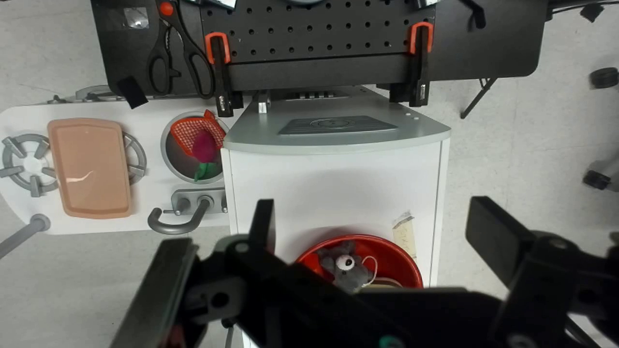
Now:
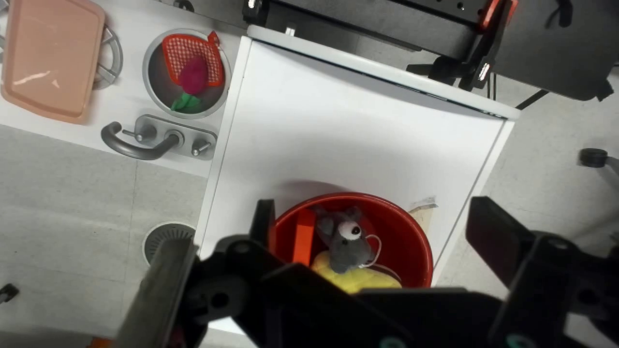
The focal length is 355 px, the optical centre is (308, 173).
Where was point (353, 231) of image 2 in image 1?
[346, 263]
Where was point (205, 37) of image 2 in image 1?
[202, 115]
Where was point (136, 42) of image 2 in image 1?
[150, 137]
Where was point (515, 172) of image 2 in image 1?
[529, 117]
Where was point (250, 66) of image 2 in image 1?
[234, 165]
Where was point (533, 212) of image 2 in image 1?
[562, 148]
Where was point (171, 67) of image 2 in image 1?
[184, 145]
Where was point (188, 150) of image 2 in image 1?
[219, 208]
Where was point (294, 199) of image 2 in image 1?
[301, 248]
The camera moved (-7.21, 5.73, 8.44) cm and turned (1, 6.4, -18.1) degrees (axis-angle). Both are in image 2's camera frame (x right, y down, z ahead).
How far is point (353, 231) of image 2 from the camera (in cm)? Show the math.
Match in image 1: (346, 263)
Lens distortion: small
Corrected for the turn = (346, 263) rotated by (-1, -6.4, 18.1) degrees = (276, 271)
Shift in x = 276 - 353 = -77 px
Pixels from centre = 276 - 308 = -32 px
Depth = (focal length · move right - pixels from centre · move ahead) / shift = (355 · (-7.21) - (-32) · 8.44) / (-77) = (-2559.55 - (-270.08)) / (-77) = -2289.47 / (-77) = 29.7 cm
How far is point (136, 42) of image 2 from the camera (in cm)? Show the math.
Match in image 1: (150, 137)
Lens distortion: small
Corrected for the turn = (150, 137) rotated by (-1, -6.4, 18.1) degrees = (121, 85)
Shift in y = 85 - 42 = 43 px
Pixels from centre = 85 - 173 = -88 px
Depth = (focal length · move down - pixels from centre · move ahead) / shift = (355 · 5.73 - (-88) · 8.44) / 43 = (2034.15 - (-742.72)) / 43 = 2776.87 / 43 = 64.6 cm
